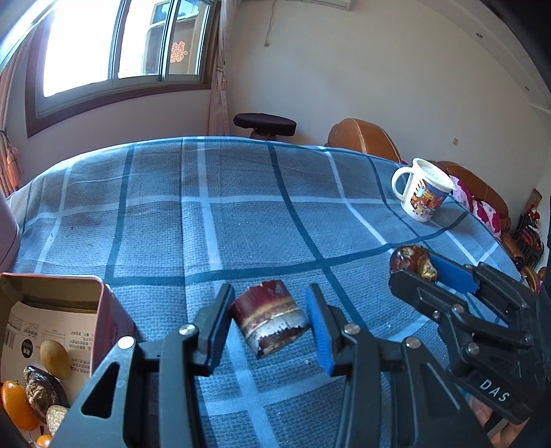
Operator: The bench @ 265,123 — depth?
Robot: 1686 millimeters.
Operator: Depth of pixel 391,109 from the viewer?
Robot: 1730 millimeters.
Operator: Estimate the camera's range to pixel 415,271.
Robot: 106 millimeters.
